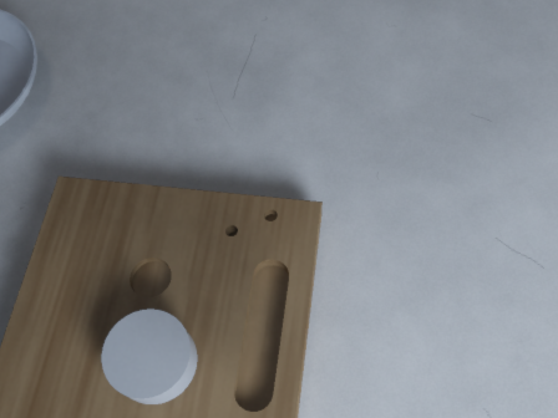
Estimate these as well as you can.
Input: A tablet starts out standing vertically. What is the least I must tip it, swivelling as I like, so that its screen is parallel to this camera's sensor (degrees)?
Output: 63°
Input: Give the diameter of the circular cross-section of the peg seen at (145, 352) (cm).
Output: 3 cm
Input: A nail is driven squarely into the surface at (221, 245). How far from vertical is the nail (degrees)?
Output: 0°
